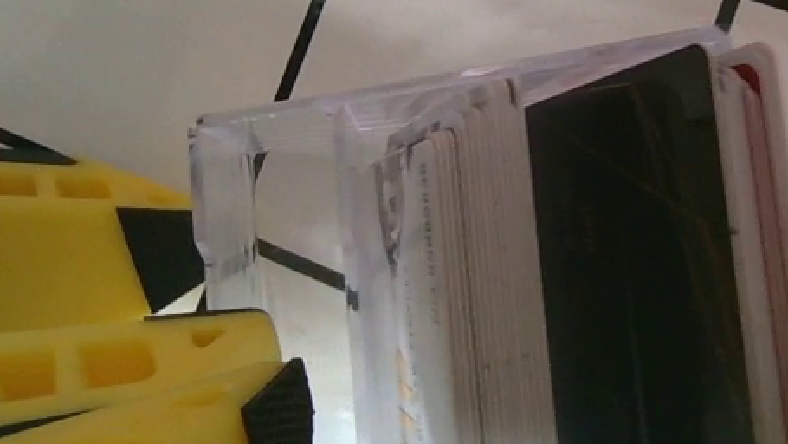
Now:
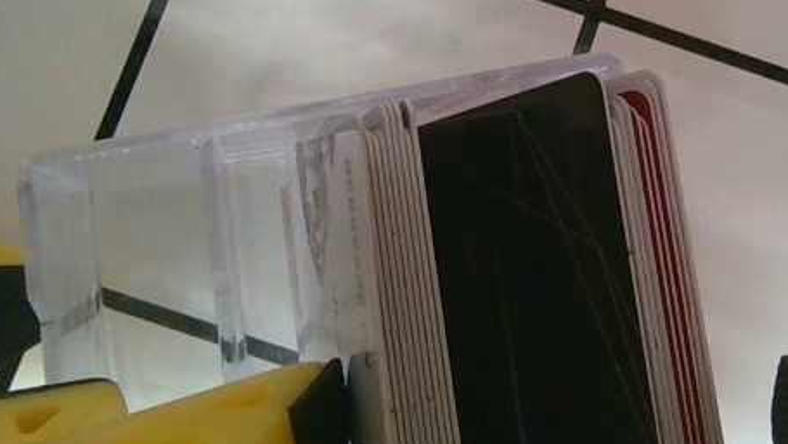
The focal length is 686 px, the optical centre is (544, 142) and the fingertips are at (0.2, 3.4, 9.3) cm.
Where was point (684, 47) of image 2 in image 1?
out of view
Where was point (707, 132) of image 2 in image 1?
out of view
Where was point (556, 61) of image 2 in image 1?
[672, 34]
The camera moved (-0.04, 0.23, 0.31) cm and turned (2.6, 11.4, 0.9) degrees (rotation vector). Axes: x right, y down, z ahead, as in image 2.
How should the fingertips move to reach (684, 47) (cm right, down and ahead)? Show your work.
Same point in image 1: out of view, so can't triangulate
Estimated depth ≈ 16.8 cm
Right of the camera = (x - centre x) × depth / focal length = (684 - 544) × 16.8 / 686 = 3.4 cm
Down from the camera = (y - centre y) × depth / focal length = (47 - 142) × 16.8 / 686 = -2.3 cm
From the fingertips = (right, down, depth) - fingertips = (3.4, -2.3, 16.8) - (0.2, 3.4, 9.3) = (3.2, -5.7, 7.5) cm
Between the fingers? no
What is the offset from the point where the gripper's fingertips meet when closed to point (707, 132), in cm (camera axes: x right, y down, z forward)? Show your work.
Same point in image 1: out of view, so can't triangulate
Estimated depth ≈ 16.7 cm
Right of the camera = (x - centre x) × depth / focal length = (707 - 544) × 16.7 / 686 = 4.0 cm
Down from the camera = (y - centre y) × depth / focal length = (132 - 142) × 16.7 / 686 = -0.2 cm
From the fingertips = (right, down, depth) - fingertips = (4.0, -0.2, 16.7) - (0.2, 3.4, 9.3) = (3.8, -3.6, 7.4) cm
Between the fingers? no
